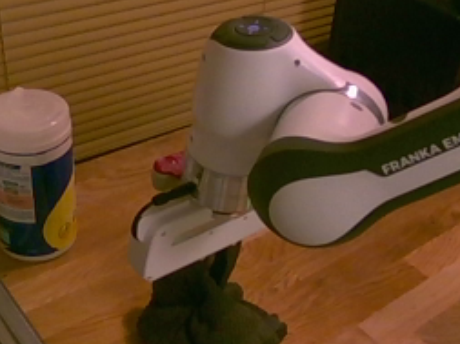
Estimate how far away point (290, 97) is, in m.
0.63
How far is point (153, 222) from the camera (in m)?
0.68
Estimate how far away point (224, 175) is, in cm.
66.9
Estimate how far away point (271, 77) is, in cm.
61.1
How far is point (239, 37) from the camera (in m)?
0.61
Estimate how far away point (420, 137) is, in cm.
51.7
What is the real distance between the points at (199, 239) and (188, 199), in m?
0.05
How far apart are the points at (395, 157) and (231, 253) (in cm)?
31.2
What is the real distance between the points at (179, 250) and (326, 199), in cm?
21.8
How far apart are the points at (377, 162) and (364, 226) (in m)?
0.06
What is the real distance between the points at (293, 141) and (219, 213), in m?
0.18
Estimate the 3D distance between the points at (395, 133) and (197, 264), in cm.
32.7
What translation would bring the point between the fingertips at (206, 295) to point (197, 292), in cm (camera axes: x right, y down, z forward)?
-1.0, -0.8, -1.9
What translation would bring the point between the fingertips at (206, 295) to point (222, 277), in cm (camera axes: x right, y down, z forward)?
1.9, -2.5, -2.3
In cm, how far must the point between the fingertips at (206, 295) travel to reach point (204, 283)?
4.6
